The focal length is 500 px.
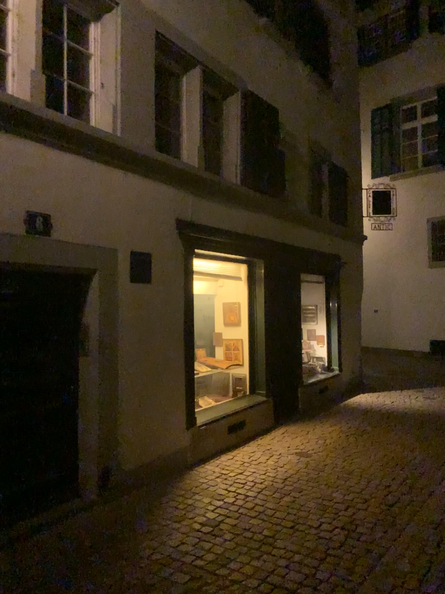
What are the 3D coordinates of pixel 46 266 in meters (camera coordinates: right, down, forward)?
(-1.29, -0.17, 3.67)

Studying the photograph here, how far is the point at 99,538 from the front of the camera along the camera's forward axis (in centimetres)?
341

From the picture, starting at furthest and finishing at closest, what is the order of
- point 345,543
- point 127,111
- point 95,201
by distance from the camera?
point 127,111
point 95,201
point 345,543

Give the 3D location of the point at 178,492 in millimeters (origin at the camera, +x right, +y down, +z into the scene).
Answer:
(-364, 1702, 4207)

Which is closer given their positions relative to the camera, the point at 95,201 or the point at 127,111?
the point at 95,201

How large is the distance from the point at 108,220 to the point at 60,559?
98.3 inches

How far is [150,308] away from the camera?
15.2 feet

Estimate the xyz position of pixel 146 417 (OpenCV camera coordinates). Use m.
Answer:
(-0.69, 1.16, 4.55)

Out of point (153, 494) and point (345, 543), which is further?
point (153, 494)

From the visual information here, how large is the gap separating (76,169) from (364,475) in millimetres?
3720

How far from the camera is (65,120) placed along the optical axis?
12.2 feet

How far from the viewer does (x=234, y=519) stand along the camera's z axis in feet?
12.2

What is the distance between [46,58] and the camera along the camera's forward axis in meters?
3.67

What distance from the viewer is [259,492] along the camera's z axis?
13.9 ft

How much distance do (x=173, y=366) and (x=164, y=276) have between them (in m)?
0.88

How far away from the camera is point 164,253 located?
15.7 feet

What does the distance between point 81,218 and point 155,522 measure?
237cm

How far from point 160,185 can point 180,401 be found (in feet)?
6.85

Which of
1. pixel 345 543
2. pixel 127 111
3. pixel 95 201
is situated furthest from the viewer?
pixel 127 111

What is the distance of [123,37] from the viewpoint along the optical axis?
14.3ft

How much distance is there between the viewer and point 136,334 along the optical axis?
447cm

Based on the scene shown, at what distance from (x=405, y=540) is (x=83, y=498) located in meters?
2.43

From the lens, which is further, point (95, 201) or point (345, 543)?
point (95, 201)
